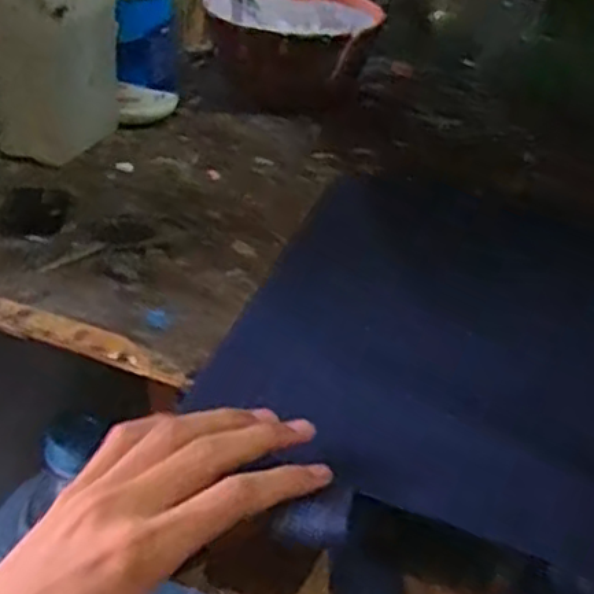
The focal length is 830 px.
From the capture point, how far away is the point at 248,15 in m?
0.845

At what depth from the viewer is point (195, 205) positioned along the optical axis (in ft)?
2.108

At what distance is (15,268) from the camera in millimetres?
554

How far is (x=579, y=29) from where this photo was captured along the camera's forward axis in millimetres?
1411

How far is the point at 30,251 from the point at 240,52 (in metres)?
0.324

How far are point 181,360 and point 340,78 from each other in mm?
398

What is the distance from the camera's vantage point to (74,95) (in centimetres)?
65.0

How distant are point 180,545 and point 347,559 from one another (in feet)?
0.287

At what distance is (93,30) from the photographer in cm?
64.8

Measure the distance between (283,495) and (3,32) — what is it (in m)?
0.454

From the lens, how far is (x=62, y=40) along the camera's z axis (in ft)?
2.007

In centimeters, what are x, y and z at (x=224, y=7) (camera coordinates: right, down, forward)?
(-7.3, -28.9, 83.2)

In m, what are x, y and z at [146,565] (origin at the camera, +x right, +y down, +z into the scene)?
(-0.058, 0.102, 0.316)

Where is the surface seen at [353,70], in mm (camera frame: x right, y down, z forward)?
(52, -211, 782)

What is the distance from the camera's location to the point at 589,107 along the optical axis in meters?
1.434

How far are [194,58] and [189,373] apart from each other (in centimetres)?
56.2

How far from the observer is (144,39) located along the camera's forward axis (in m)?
0.705
